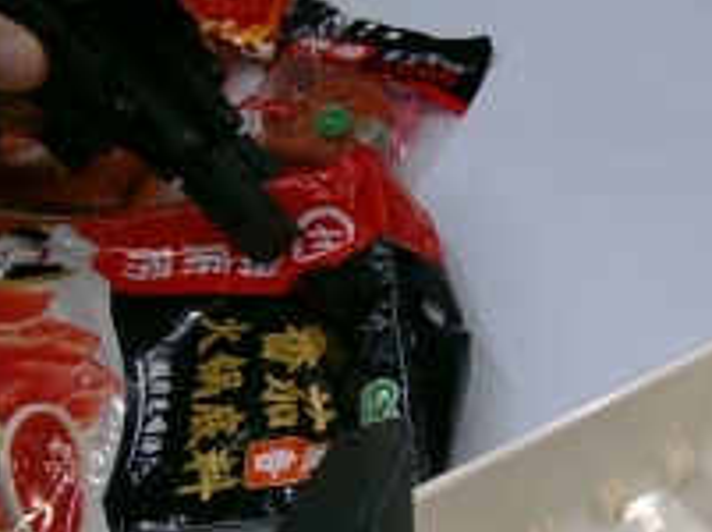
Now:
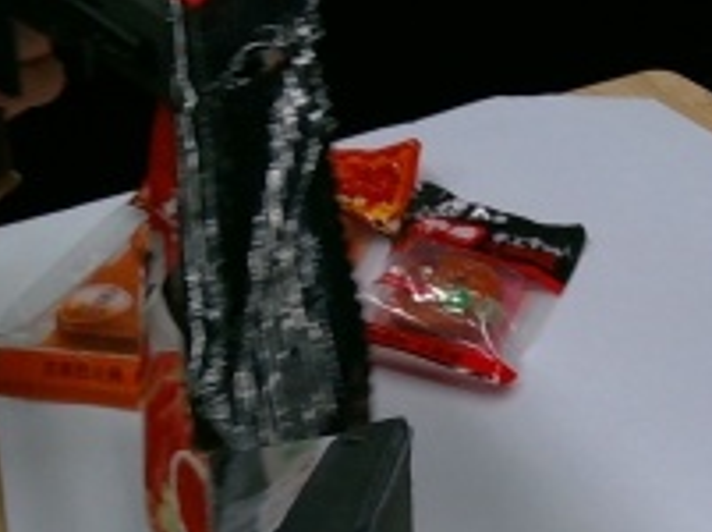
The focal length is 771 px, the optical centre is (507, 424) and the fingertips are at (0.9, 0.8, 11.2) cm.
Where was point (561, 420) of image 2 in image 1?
[461, 250]
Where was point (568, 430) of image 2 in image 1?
[468, 262]
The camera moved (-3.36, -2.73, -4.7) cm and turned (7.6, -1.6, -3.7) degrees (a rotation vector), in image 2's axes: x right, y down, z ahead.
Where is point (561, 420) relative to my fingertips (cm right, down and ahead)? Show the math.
Match in image 1: (461, 250)
Lens distortion: small
With the camera's turn undone = (461, 250) rotated by (-7.6, 1.6, 3.7) degrees = (491, 353)
Shift in x = 491 − 561 = -70 px
Pixels from centre = 491 − 507 = -16 px
Depth = (focal length × move right − pixels from centre × move ahead) / shift = (771 × (-3.36) − (-16) × (-4.7)) / (-70) = (-2590.56 − 75.2) / (-70) = -2665.76 / (-70) = 38.1 cm
Right of the camera = (x − centre x) × depth / focal length = (561 − 507) × 38.1 / 771 = 2.7 cm
Down from the camera = (y − centre y) × depth / focal length = (420 − 424) × 38.1 / 771 = -0.2 cm
From the fingertips = (right, down, depth) − fingertips = (2.7, -0.2, 38.1) − (0.9, 0.8, 11.2) = (1.8, -1.0, 26.9) cm
Between the fingers? no
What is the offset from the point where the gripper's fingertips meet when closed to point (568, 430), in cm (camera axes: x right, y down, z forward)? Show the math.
Match in image 1: (468, 262)
Lens distortion: small
With the camera's turn undone = (468, 262) rotated by (-7.6, 1.6, 3.7) degrees = (497, 365)
Shift in x = 497 − 568 = -71 px
Pixels from centre = 497 − 507 = -10 px
Depth = (focal length × move right − pixels from centre × move ahead) / shift = (771 × (-3.36) − (-10) × (-4.7)) / (-71) = (-2590.56 − 47) / (-71) = -2637.56 / (-71) = 37.1 cm
Right of the camera = (x − centre x) × depth / focal length = (568 − 507) × 37.1 / 771 = 2.9 cm
Down from the camera = (y − centre y) × depth / focal length = (430 − 424) × 37.1 / 771 = 0.3 cm
From the fingertips = (right, down, depth) − fingertips = (2.9, 0.3, 37.1) − (0.9, 0.8, 11.2) = (2.0, -0.5, 25.9) cm
Between the fingers? no
